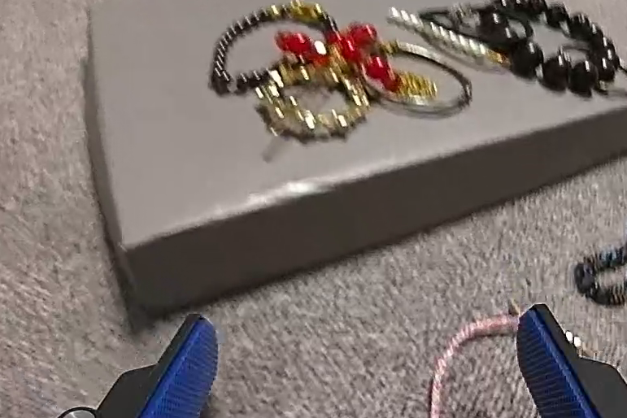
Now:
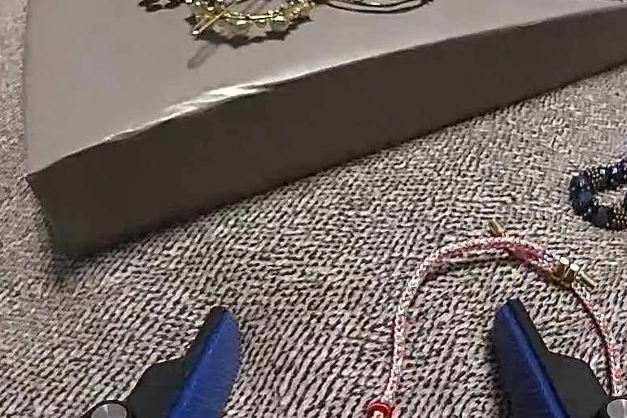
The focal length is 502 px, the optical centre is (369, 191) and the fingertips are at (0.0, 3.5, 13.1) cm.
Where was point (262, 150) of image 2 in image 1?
[323, 234]
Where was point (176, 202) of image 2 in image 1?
[246, 273]
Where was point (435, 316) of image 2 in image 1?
[462, 377]
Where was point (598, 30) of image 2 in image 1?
[607, 128]
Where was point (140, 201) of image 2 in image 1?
[217, 272]
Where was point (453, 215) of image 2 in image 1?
[479, 294]
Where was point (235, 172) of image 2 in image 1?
[299, 251]
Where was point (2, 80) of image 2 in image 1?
[61, 133]
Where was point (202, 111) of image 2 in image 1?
[280, 202]
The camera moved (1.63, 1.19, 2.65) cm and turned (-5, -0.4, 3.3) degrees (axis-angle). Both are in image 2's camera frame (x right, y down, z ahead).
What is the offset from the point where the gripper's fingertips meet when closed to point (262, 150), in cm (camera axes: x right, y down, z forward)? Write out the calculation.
Same point in image 1: (323, 234)
Lens distortion: small
Corrected for the turn = (323, 234) rotated by (5, 0.4, -3.3) degrees = (328, 193)
Parallax in x = 328 − 262 = 66 px
Pixels from centre = 328 − 369 = -41 px
Depth = (focal length × move right − pixels from centre × move ahead) ÷ parallax = (502 × 1.63 − (-41) × 2.65) ÷ 66 = (818.26 − (-108.65)) ÷ 66 = 926.91 ÷ 66 = 14.0 cm
Right of the camera = (x − centre x) × depth ÷ focal length = (262 − 369) × 14.0 ÷ 502 = -3.0 cm
Down from the camera = (y − centre y) × depth ÷ focal length = (150 − 191) × 14.0 ÷ 502 = -1.1 cm
Offset = (right, down, depth) − fingertips = (-3.0, -1.1, 14.0) − (0.0, 3.5, 13.1) = (-3.0, -4.6, 0.9) cm
Between the fingers? no
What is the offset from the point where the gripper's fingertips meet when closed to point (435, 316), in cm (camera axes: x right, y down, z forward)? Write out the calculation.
Same point in image 1: (462, 377)
Lens distortion: too large to triangulate
Depth ≈ 12.0 cm
Right of the camera = (x − centre x) × depth ÷ focal length = (435 − 369) × 12.0 ÷ 502 = 1.6 cm
Down from the camera = (y − centre y) × depth ÷ focal length = (316 − 191) × 12.0 ÷ 502 = 3.0 cm
Offset = (right, down, depth) − fingertips = (1.6, 3.0, 12.0) − (0.0, 3.5, 13.1) = (1.6, -0.5, -1.1) cm
Between the fingers? yes
